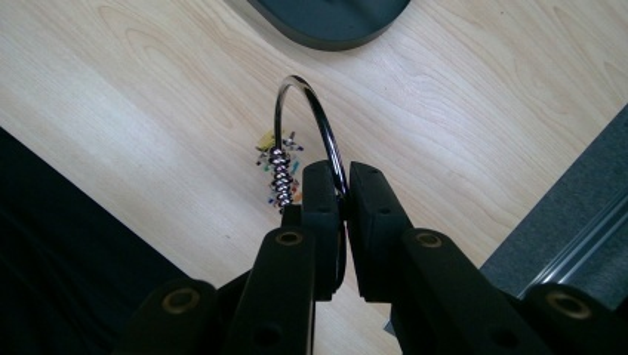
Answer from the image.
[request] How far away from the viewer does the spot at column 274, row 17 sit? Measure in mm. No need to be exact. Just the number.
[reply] 270
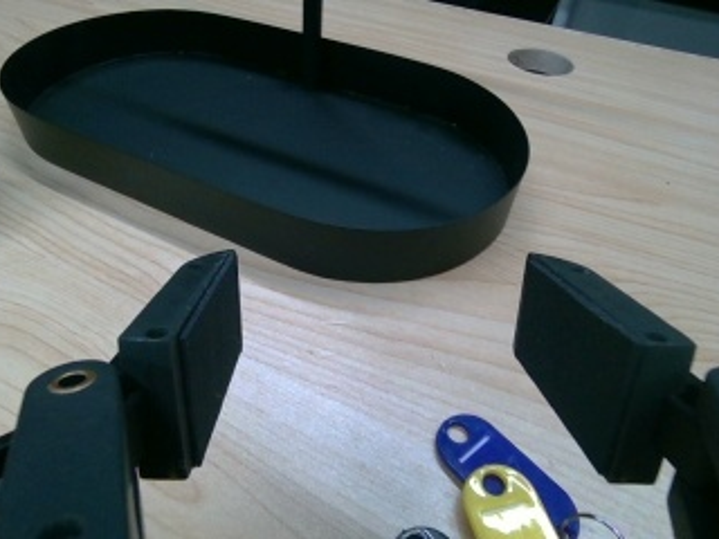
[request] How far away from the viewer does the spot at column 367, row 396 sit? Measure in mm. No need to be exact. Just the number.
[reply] 168
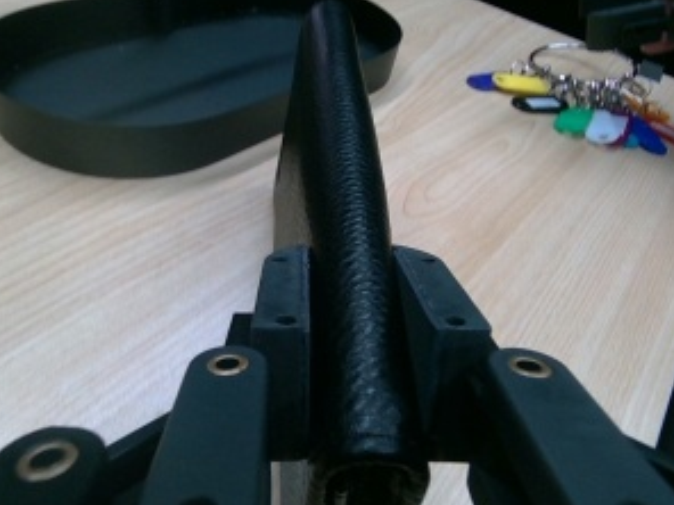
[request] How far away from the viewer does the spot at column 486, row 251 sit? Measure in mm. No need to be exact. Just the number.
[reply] 257
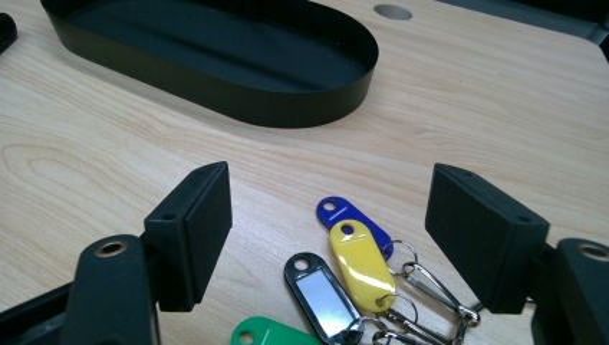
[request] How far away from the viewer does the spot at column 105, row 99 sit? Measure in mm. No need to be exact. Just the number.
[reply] 220
